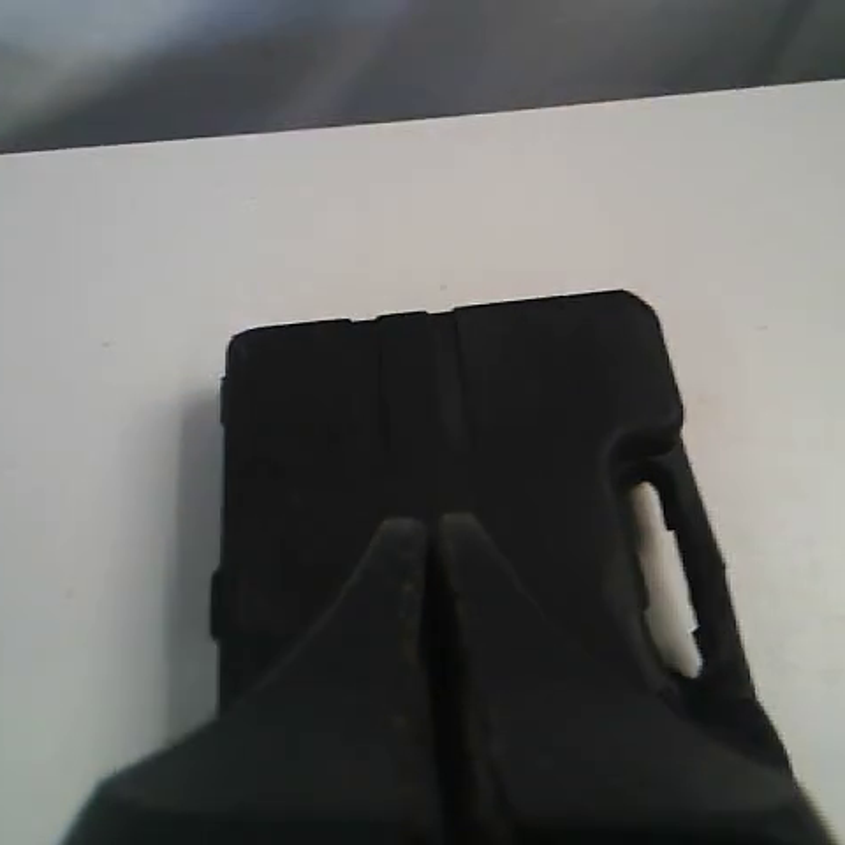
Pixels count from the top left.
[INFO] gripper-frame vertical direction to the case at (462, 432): down
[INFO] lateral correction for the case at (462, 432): right
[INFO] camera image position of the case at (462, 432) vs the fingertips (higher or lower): higher
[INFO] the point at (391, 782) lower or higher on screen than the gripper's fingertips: lower
